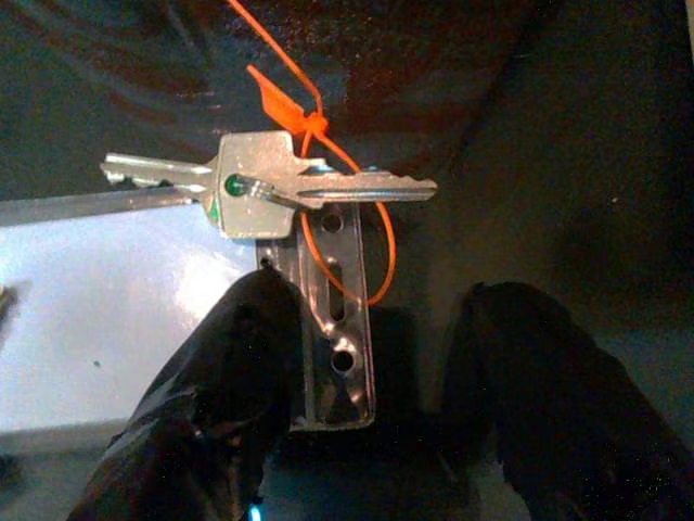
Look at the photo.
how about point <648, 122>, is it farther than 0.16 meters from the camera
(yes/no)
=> No
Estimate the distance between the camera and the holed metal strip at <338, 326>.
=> 0.099 meters
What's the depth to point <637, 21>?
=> 0.117 meters
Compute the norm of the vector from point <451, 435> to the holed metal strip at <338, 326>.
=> 0.036 meters
